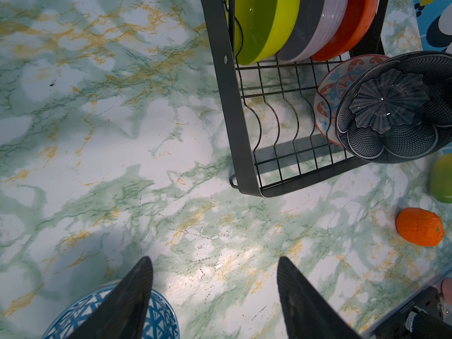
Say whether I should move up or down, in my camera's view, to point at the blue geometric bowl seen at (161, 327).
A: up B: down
B: down
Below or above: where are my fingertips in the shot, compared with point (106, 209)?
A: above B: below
B: below
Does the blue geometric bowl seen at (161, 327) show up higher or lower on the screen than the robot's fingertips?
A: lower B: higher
A: lower
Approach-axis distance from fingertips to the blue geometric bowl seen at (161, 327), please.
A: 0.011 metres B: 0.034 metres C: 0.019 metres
B: 0.034 metres
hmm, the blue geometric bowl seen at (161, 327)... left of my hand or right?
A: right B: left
B: left
